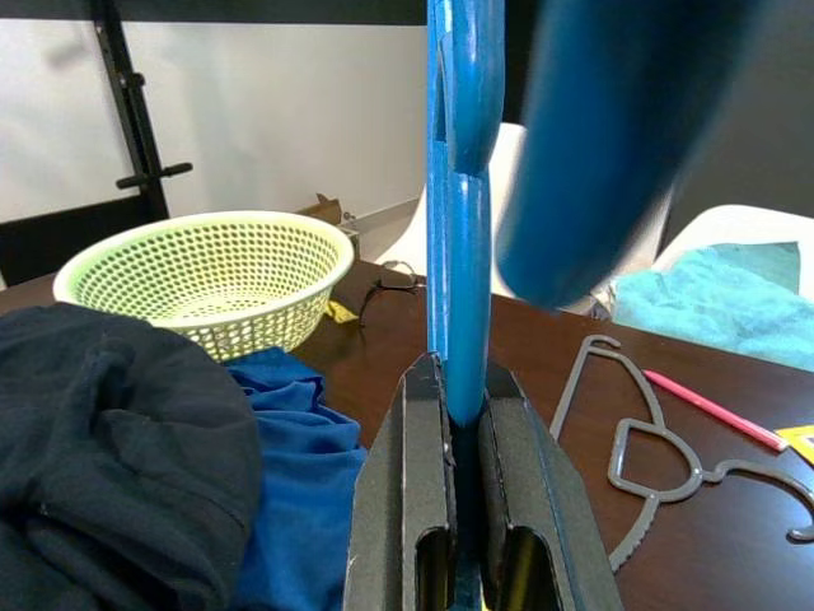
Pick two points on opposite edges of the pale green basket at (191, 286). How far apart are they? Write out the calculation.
Physical size ≈ 26.0 cm
Edges: (54, 286), (332, 286)
Apparent size = 332 - 54 = 278 px
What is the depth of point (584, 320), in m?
0.584
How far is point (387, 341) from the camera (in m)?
0.539
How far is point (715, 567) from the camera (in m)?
0.307
